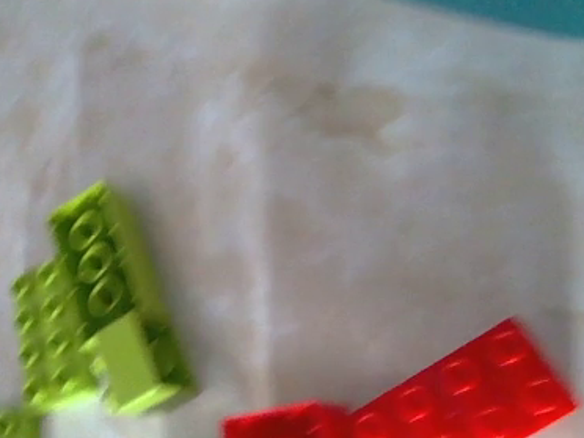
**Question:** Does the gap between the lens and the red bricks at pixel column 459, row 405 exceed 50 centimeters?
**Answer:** no

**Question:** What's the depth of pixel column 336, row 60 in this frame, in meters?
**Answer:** 0.263 meters

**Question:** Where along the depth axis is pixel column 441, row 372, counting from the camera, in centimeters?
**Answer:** 19.0 centimeters

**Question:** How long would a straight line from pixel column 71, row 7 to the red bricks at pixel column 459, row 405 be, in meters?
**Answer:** 0.281 meters

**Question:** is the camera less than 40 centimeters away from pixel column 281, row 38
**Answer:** yes

